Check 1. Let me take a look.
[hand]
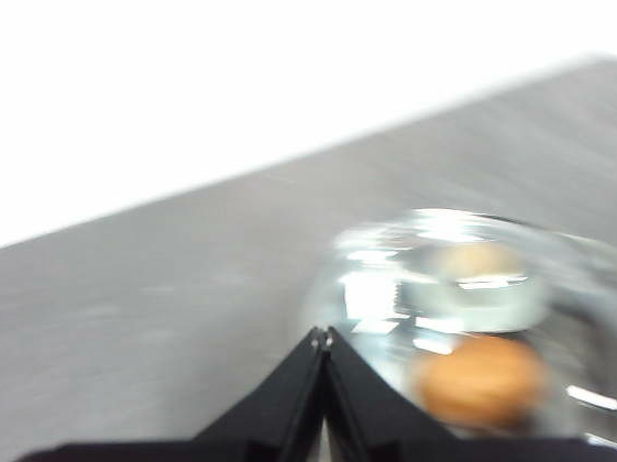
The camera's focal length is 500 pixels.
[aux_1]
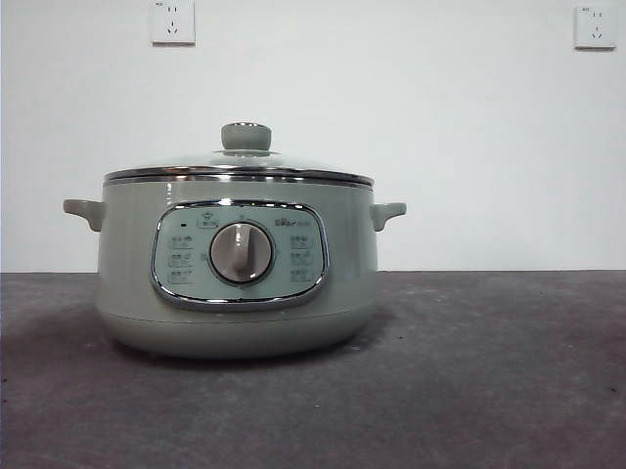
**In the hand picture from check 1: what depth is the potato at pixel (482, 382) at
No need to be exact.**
357 mm

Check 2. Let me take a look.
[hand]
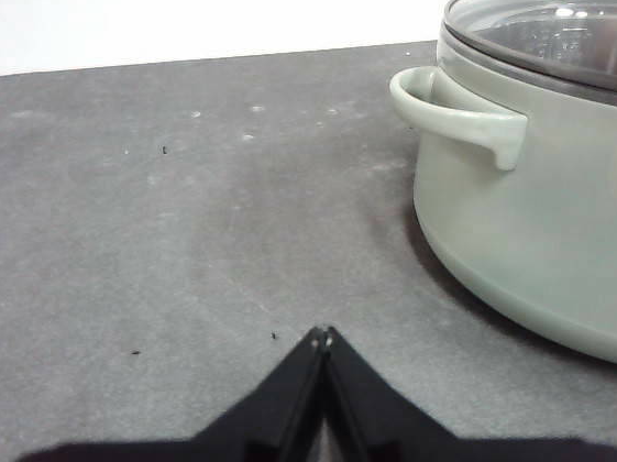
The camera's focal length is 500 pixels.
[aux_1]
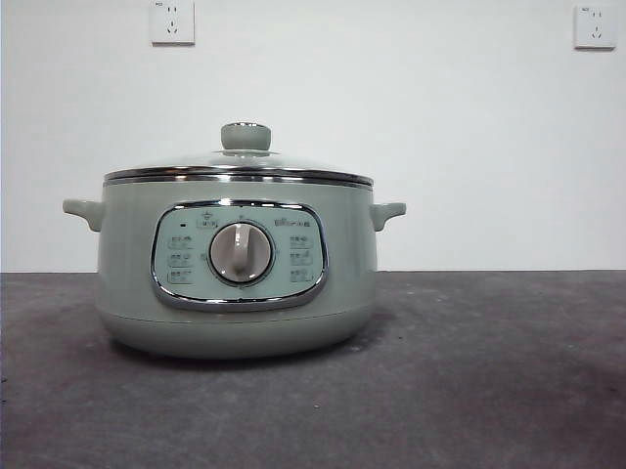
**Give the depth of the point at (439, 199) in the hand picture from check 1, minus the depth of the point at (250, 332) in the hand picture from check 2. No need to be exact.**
404 mm

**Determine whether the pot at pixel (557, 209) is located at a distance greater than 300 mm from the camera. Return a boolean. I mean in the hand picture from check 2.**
false

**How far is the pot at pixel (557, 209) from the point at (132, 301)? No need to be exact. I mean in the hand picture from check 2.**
232 mm

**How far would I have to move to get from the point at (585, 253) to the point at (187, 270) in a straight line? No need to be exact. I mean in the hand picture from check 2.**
225 mm

